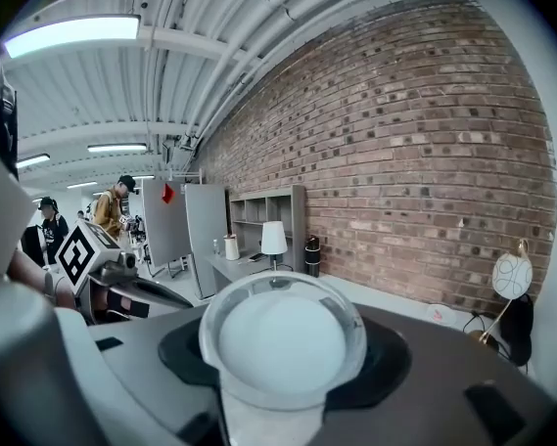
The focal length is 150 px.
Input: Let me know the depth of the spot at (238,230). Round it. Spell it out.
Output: One hundred fifty-seven centimetres
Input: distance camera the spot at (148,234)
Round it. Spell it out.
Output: One hundred twelve centimetres
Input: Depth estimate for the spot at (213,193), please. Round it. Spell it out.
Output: One hundred seventy-seven centimetres
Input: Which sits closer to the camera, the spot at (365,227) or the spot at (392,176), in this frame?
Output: The spot at (392,176)
